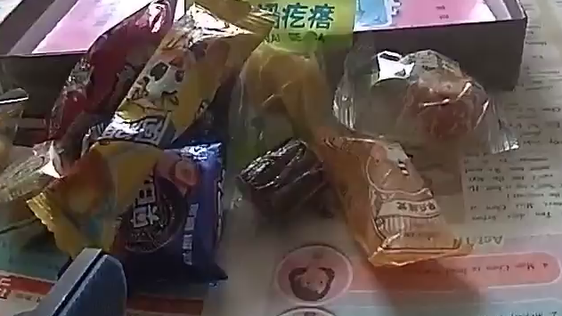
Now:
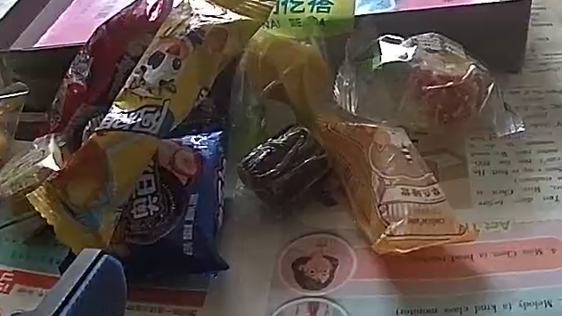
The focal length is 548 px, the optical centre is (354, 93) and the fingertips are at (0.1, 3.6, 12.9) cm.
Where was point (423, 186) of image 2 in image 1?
[419, 201]
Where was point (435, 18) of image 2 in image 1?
[432, 35]
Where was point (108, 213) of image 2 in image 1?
[108, 221]
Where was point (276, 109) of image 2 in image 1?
[275, 122]
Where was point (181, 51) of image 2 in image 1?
[183, 63]
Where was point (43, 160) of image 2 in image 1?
[43, 167]
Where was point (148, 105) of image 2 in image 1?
[150, 116]
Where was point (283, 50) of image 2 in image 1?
[283, 64]
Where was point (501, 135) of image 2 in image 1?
[495, 152]
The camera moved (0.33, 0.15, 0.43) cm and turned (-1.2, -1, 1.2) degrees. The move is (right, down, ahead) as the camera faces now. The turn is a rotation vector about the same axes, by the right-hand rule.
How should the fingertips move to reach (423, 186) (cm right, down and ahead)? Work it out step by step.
Match in image 1: (419, 201)
Lens distortion: small
With the camera's turn undone = (419, 201) rotated by (1.2, 1, -1.2) degrees = (431, 188)
Disparity in x = 431 - 423 = 8 px, too small to triangulate
Estimated depth: about 18.2 cm
Right of the camera = (x - centre x) * depth / focal length = (423 - 354) * 18.2 / 548 = 2.3 cm
Down from the camera = (y - centre y) * depth / focal length = (186 - 93) * 18.2 / 548 = 3.1 cm
Offset = (right, down, depth) - fingertips = (2.3, 3.1, 18.2) - (0.1, 3.6, 12.9) = (2.2, -0.5, 5.3) cm
Between the fingers? no
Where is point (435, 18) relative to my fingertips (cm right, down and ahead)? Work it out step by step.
Match in image 1: (432, 35)
Lens distortion: small
With the camera's turn undone = (432, 35) rotated by (1.2, 1, -1.2) degrees = (441, 21)
Disparity in x = 441 - 435 = 6 px, too small to triangulate
Estimated depth: about 24.6 cm
Right of the camera = (x - centre x) * depth / focal length = (435 - 354) * 24.6 / 548 = 3.6 cm
Down from the camera = (y - centre y) * depth / focal length = (18 - 93) * 24.6 / 548 = -3.4 cm
Offset = (right, down, depth) - fingertips = (3.6, -3.4, 24.6) - (0.1, 3.6, 12.9) = (3.5, -7.0, 11.7) cm
Between the fingers? no
